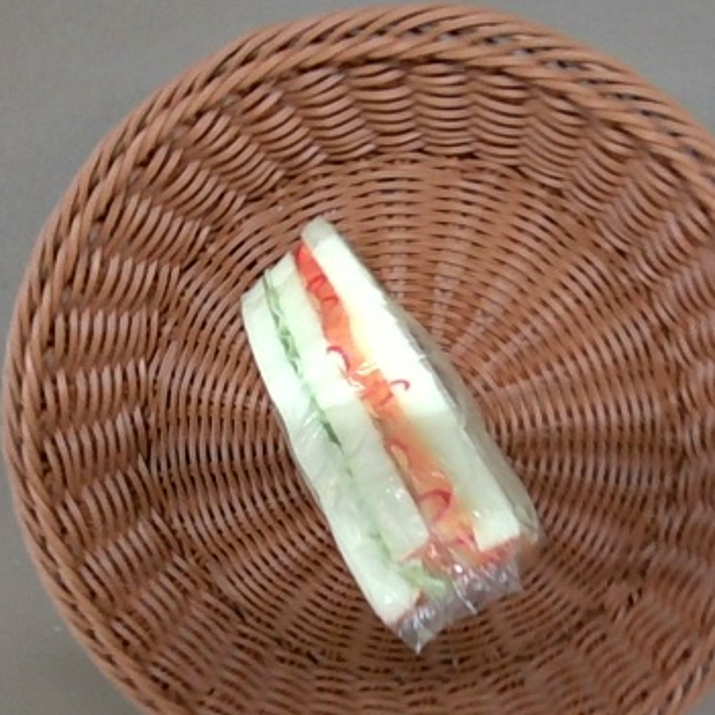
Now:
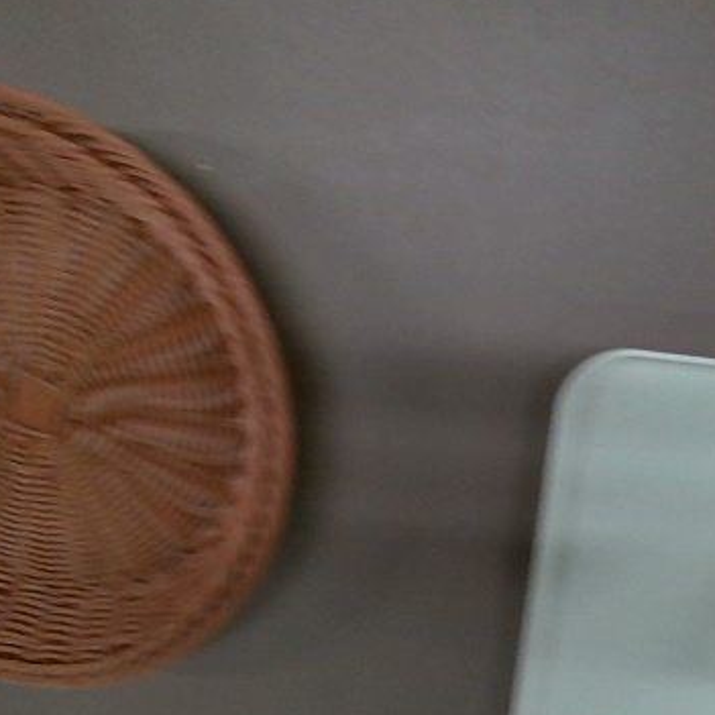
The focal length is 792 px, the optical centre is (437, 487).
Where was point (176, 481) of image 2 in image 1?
[587, 521]
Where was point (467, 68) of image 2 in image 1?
out of view
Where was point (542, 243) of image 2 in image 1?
out of view
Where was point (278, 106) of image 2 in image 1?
out of view
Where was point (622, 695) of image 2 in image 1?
out of view
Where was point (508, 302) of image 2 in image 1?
out of view
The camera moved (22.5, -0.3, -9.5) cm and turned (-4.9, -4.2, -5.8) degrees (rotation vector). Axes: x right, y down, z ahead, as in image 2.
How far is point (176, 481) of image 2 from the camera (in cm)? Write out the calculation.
Same point in image 1: (587, 521)
Lens distortion: small
Corrected for the turn = (587, 521) rotated by (4.9, 4.2, 5.8) degrees = (647, 472)
Shift in x = 647 - 176 = 471 px
Pixels from centre = 647 - 437 = 210 px
Depth = (focal length * move right - pixels from centre * move ahead) / shift = (792 * 22.5 - 210 * (-9.5)) / 471 = (17820 - (-1995)) / 471 = 19815 / 471 = 42.1 cm
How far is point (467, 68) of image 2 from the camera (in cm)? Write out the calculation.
Same point in image 1: out of view, so can't triangulate
Depth by eye ~ 35.9 cm
